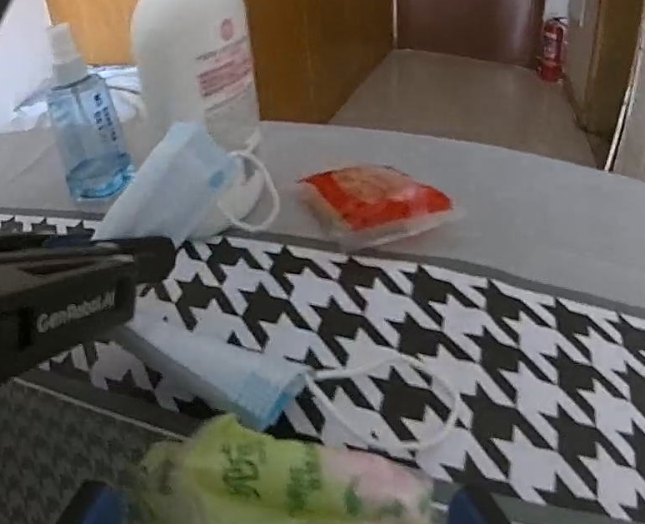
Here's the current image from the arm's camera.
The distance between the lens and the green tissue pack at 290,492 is 12 cm.
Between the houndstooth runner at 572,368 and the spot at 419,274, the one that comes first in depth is the houndstooth runner at 572,368.
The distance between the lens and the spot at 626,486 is 15 cm.
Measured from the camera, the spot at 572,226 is 29 cm away.
